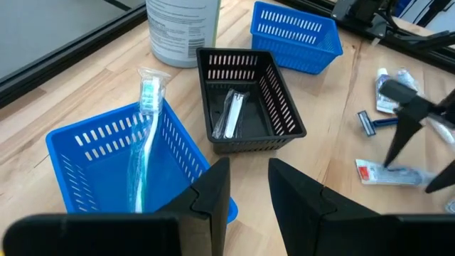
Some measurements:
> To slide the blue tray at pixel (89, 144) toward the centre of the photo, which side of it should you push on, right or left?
Left
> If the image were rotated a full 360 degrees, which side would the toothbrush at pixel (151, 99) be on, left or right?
Left
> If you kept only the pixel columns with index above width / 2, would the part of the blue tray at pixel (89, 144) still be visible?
No
